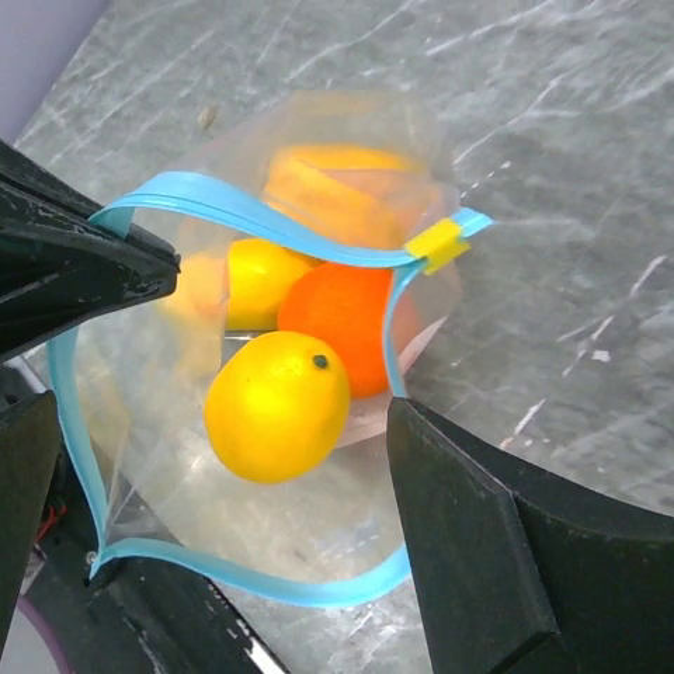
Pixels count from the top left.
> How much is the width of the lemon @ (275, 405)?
2.9 inches
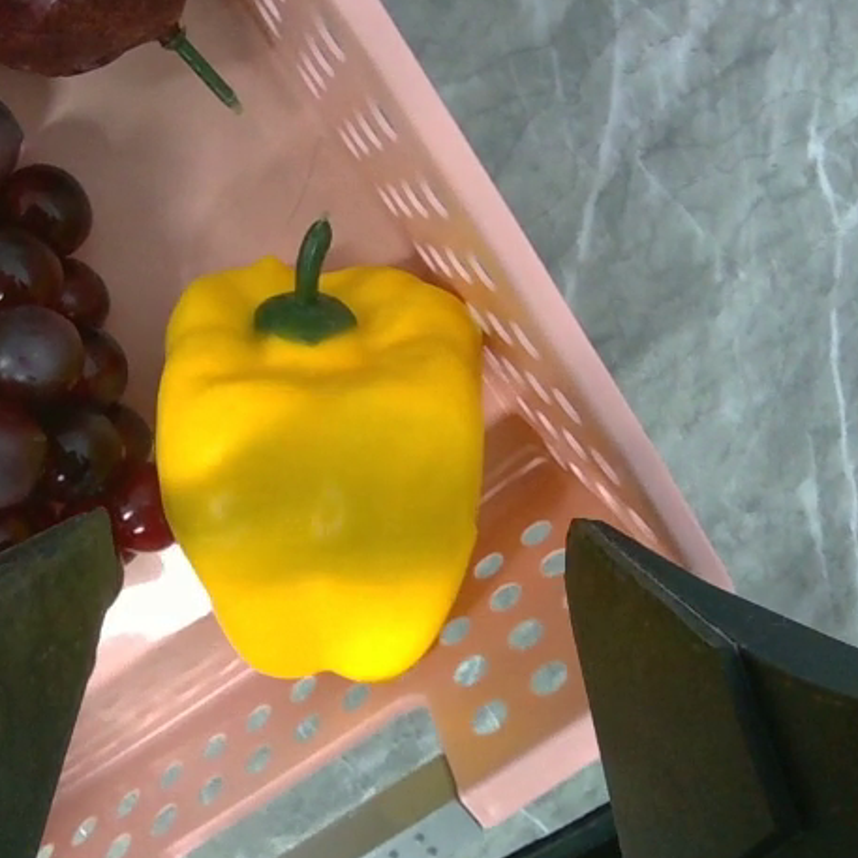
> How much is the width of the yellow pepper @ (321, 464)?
2.5 inches
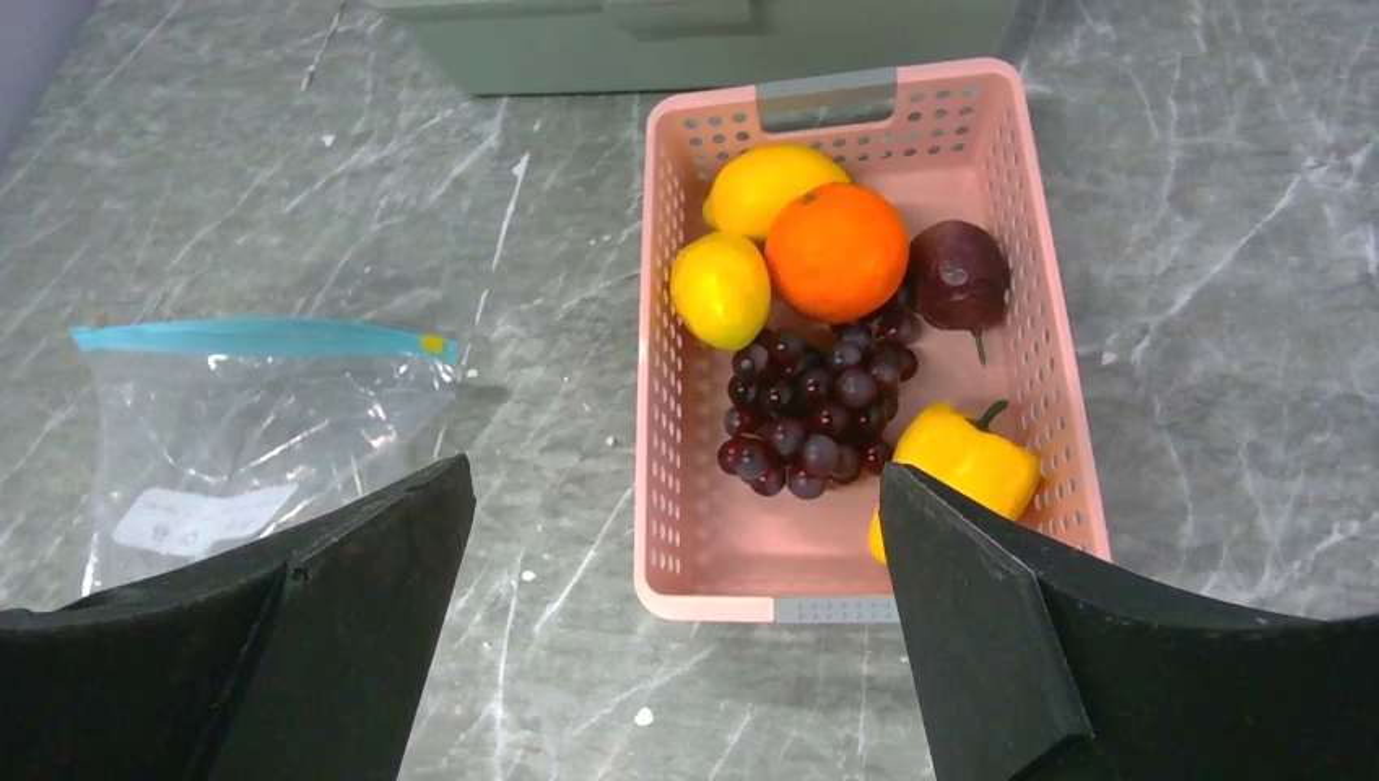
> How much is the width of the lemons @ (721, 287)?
2.1 inches
